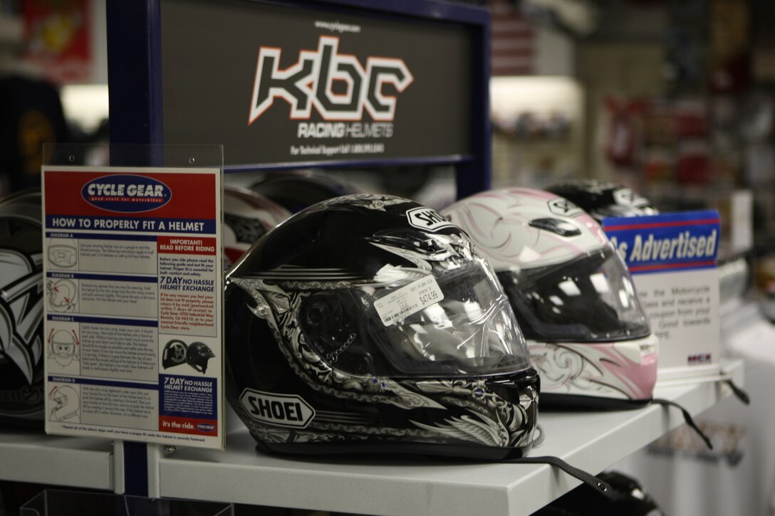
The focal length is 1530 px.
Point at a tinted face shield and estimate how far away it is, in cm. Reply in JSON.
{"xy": [419, 327], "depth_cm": 169.5}
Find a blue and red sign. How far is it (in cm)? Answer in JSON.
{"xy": [667, 241], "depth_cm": 204.2}
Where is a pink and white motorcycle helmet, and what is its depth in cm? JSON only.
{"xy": [565, 297], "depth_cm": 193.3}
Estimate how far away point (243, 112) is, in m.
1.863
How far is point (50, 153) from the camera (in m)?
1.730
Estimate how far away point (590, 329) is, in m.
1.943
